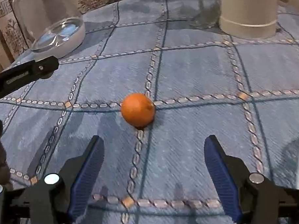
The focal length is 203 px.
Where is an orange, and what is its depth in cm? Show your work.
Pixel: (137, 110)
Endpoints: (124, 97), (151, 123)
Span in pixels = sqrt((151 - 124)^2 + (123 - 97)^2) = 37 px
Real span: about 4.3 cm
Distance from the camera = focal length * real span / span in pixels = 203 * 4.3 / 37 = 23.6 cm
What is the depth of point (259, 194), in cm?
6.3
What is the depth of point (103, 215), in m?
0.164
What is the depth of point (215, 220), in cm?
14.1
